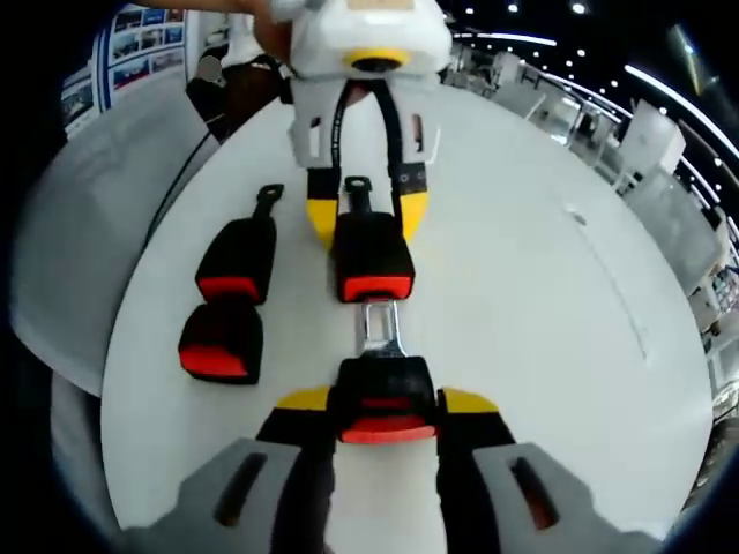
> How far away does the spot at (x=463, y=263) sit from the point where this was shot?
That's 20.2 cm.
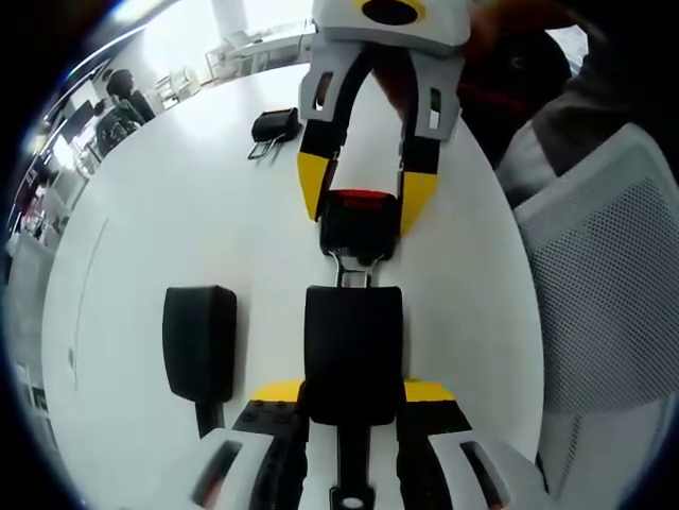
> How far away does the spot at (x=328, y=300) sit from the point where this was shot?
That's 10.9 cm.
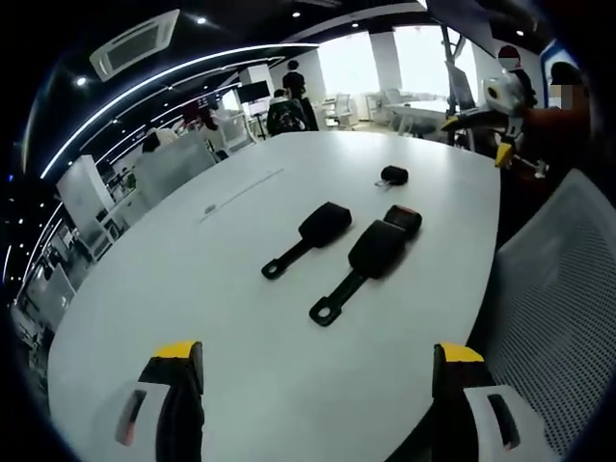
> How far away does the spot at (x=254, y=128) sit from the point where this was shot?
That's 368.6 cm.
